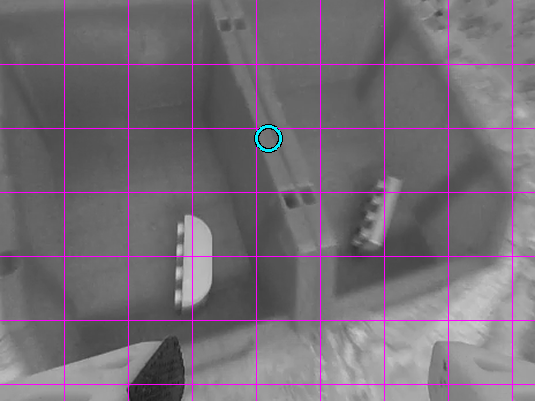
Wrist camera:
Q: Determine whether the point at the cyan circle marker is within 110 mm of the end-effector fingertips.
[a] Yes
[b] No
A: b
